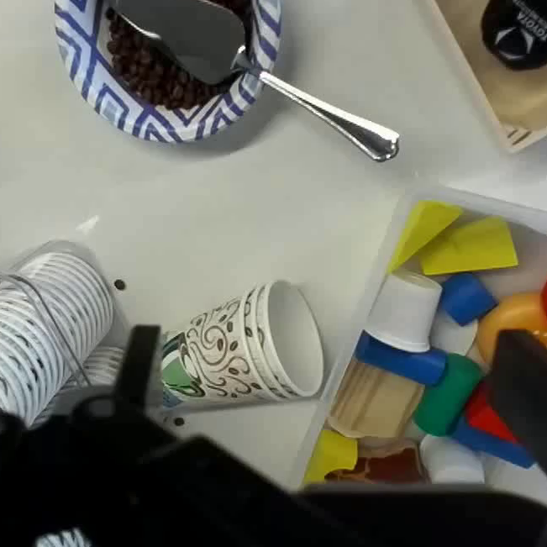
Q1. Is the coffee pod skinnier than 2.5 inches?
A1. yep

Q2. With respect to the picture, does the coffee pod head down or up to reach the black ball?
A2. up

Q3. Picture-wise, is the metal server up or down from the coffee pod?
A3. up

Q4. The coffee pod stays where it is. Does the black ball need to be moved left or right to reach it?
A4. left

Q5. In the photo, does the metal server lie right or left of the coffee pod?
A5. left

